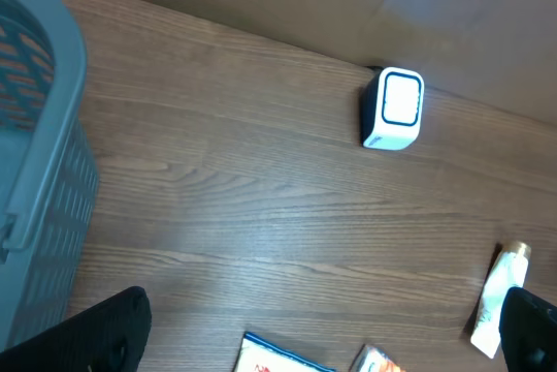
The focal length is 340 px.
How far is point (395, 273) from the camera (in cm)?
58.0
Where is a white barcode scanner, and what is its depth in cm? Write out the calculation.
Pixel: (392, 97)
Edges: (392, 67), (392, 149)
Size in pixels = 149 - 67 = 82 px
True size: about 13.9 cm
Distance from the camera = focal length * true size / size in pixels = 340 * 13.9 / 82 = 57.6 cm
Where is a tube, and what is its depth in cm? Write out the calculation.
Pixel: (506, 277)
Edges: (478, 347), (520, 242)
Size in pixels = sqrt((520 - 478)^2 + (347 - 242)^2) = 113 px
True size: about 21.9 cm
Distance from the camera = focal length * true size / size in pixels = 340 * 21.9 / 113 = 65.9 cm
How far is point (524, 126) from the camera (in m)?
0.79
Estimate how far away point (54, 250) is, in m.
0.29
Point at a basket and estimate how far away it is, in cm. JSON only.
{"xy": [41, 161], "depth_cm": 20.1}
